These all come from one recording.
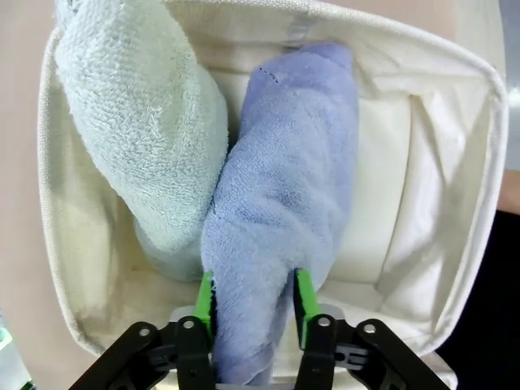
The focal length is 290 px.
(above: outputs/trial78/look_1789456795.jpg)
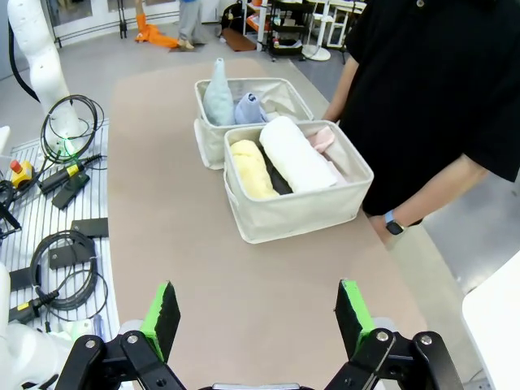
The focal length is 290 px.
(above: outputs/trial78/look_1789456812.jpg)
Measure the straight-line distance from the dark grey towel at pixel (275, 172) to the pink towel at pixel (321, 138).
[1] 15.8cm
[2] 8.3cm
[1]
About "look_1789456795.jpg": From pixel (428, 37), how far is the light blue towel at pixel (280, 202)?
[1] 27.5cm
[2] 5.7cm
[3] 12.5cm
[3]
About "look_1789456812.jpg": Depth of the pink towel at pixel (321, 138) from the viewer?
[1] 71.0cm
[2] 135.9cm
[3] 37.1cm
[1]
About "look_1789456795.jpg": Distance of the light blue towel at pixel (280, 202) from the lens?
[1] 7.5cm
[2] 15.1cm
[2]
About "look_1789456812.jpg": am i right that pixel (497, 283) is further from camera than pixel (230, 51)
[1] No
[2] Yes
[1]
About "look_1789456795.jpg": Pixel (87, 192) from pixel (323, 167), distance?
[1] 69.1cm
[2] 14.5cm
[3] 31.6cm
[2]
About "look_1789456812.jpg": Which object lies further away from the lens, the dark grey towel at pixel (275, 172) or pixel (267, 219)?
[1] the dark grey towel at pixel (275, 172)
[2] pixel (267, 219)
[1]
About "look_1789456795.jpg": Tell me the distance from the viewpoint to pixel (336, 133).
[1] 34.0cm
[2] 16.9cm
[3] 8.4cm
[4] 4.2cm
[2]
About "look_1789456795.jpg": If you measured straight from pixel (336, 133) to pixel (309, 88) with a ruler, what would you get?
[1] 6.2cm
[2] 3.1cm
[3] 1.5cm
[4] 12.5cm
[2]
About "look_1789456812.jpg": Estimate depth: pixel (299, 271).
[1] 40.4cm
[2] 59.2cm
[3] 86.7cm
[2]
